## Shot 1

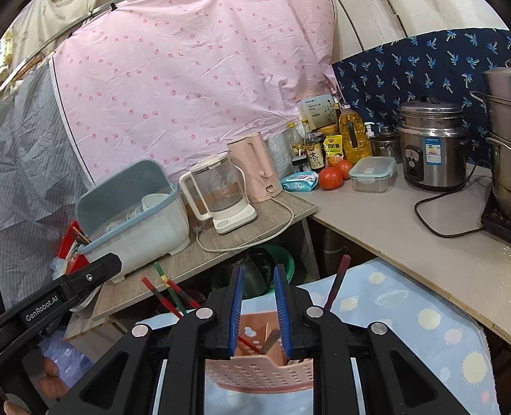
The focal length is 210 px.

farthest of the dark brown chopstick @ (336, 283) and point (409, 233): point (409, 233)
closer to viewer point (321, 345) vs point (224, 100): point (321, 345)
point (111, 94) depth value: 61cm
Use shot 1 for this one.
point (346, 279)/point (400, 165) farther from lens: point (400, 165)
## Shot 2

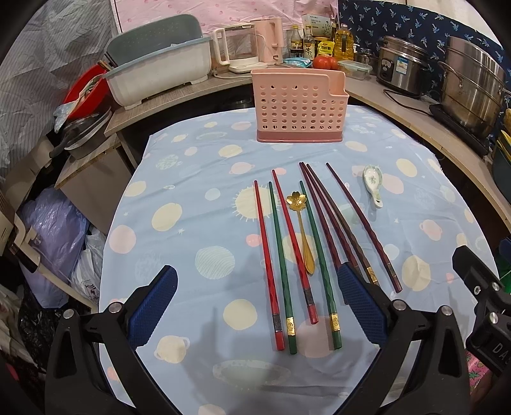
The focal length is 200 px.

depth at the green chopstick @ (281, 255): 22cm
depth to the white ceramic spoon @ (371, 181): 30cm
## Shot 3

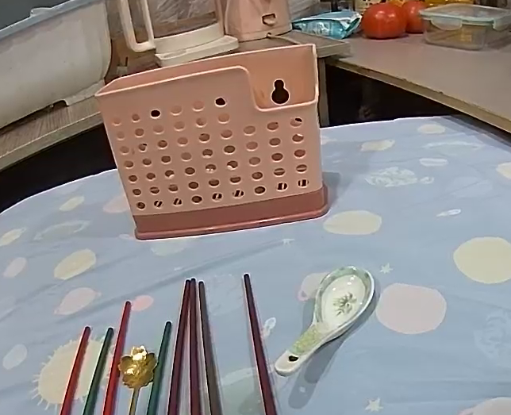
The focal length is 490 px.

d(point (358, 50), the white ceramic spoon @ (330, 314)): 68cm
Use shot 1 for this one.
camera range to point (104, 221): 71cm
